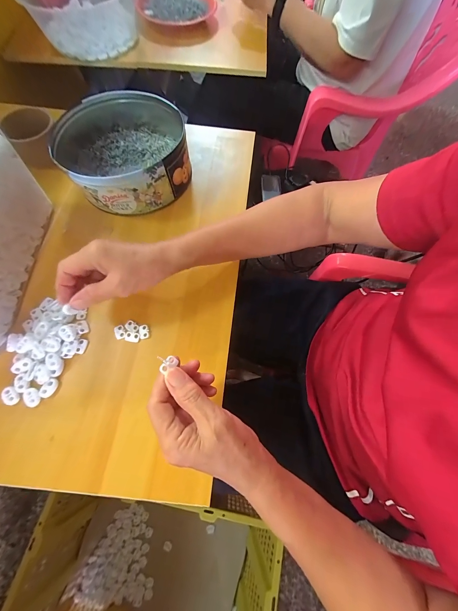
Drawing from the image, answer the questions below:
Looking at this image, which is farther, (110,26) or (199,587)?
(199,587)

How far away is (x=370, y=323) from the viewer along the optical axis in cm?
35.3

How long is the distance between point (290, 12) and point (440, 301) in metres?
0.693

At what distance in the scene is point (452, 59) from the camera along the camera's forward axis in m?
0.513

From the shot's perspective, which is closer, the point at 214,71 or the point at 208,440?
the point at 208,440

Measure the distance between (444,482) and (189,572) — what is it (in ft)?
2.584

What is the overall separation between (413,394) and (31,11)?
2.988 ft

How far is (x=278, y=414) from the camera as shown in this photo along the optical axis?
0.460m

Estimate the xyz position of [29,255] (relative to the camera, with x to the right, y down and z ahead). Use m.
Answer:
(-0.280, -0.073, 0.360)

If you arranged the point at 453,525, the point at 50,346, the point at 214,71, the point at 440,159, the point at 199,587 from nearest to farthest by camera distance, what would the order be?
the point at 453,525, the point at 440,159, the point at 50,346, the point at 214,71, the point at 199,587

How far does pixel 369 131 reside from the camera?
2.144ft

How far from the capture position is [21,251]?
34.8cm

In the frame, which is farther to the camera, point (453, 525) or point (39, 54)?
point (39, 54)

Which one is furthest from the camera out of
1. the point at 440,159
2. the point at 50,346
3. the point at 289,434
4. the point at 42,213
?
the point at 289,434

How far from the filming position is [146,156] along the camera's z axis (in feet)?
1.404

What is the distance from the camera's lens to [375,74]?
538 mm

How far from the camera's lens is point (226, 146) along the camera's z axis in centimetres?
44.8

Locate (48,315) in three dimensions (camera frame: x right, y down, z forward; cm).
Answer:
(-23.4, 1.1, 33.5)

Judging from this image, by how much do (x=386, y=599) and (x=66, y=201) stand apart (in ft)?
2.017

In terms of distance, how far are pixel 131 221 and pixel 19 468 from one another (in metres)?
0.334

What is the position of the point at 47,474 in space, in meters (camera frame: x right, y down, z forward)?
(-0.194, 0.182, 0.287)

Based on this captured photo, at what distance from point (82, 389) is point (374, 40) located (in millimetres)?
814

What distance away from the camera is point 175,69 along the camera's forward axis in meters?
0.542
